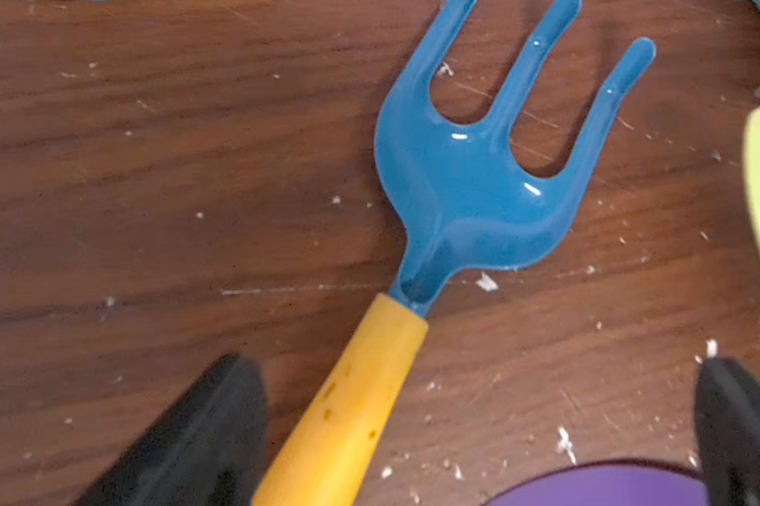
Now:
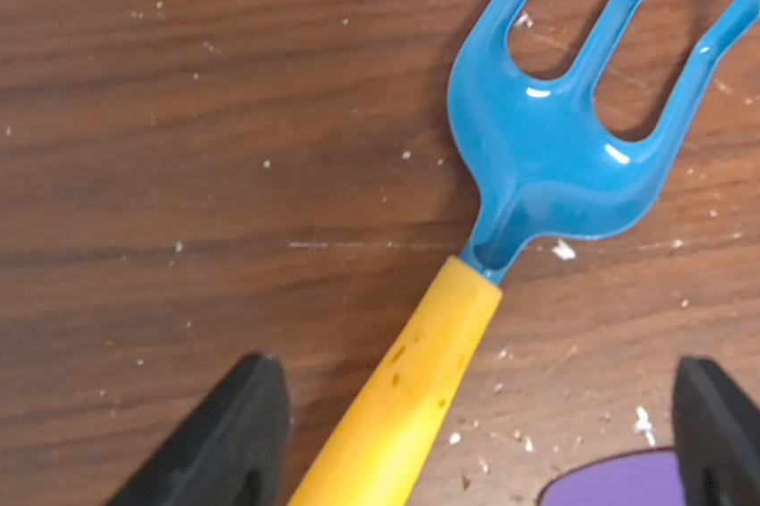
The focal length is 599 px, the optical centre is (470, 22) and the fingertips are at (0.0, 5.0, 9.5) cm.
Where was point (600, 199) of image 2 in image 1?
[518, 232]
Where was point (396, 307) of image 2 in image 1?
[328, 347]
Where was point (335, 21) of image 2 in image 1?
[266, 76]
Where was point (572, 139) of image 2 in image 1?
[492, 178]
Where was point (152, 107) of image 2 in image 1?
[84, 165]
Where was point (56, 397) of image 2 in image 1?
out of view
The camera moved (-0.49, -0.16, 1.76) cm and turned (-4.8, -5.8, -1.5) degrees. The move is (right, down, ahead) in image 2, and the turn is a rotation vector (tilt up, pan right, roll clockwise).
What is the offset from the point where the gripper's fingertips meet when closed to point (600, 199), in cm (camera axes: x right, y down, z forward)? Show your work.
Match in image 1: (518, 232)
Lens distortion: small
With the camera's turn undone = (518, 232) rotated by (4.8, 5.8, 1.5) degrees = (573, 181)
Disparity in x = 573 − 600 = -27 px
Pixels from centre = 573 − 470 = 103 px
Depth = (focal length × move right − pixels from centre × move ahead) / disparity = (599 × (-0.49) − 103 × 1.76) / (-27) = (-293.51 − 181.28) / (-27) = -474.79 / (-27) = 17.6 cm
Right of the camera ≈ 3.8 cm
Down from the camera ≈ 4.8 cm
Offset = (right, down, depth) − fingertips = (3.8, 4.8, 17.6) − (0.0, 5.0, 9.5) = (3.8, -0.2, 8.1) cm
Between the fingers? no
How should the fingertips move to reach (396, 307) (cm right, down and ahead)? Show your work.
Match in image 1: (328, 347)
Lens distortion: small, but non-square pixels can throw off triangulation
Depth ≈ 16.6 cm
Right of the camera ≈ -2.0 cm
Down from the camera ≈ 7.4 cm
Offset = (right, down, depth) − fingertips = (-2.0, 7.4, 16.6) − (0.0, 5.0, 9.5) = (-2.0, 2.4, 7.1) cm
Between the fingers? no
